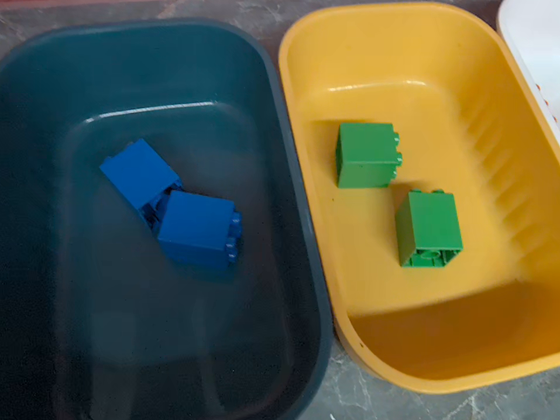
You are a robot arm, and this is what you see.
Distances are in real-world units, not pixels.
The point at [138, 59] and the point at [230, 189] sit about 101 millimeters from each other.
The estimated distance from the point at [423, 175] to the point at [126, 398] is 244 millimeters.
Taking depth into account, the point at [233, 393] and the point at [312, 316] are 70 millimeters apart.
